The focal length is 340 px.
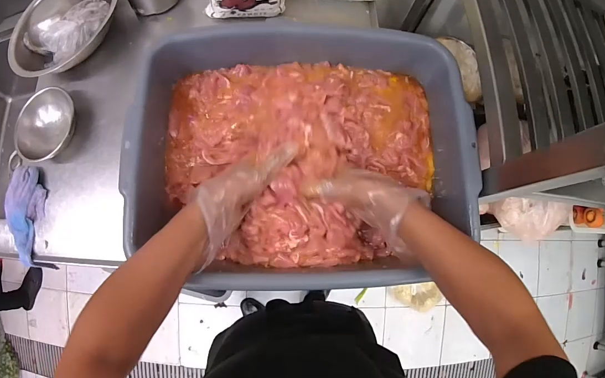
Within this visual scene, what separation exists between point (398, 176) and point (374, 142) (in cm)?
6.8

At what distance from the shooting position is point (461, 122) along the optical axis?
0.468m

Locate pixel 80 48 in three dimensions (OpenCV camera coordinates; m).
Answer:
(-0.439, -0.300, 0.542)

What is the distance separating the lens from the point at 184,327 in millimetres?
1326

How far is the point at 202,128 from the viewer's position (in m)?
0.533

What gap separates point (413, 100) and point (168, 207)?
44.8 cm

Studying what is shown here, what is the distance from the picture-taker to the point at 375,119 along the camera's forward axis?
55.1cm

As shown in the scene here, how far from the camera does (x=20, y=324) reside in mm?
1246

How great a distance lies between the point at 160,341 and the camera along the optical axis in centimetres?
132.0

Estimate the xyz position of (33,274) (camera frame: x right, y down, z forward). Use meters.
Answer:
(-1.344, 0.388, 1.275)

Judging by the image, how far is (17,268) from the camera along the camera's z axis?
1.267 meters

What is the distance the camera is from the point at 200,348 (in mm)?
1296

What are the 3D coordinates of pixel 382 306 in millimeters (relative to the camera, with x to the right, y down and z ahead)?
(356, 505, 1406)

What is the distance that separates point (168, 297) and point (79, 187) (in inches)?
15.93

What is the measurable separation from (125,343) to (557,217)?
85.2 centimetres

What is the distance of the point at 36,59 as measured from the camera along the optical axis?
1.912 ft

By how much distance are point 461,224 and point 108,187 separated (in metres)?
0.623
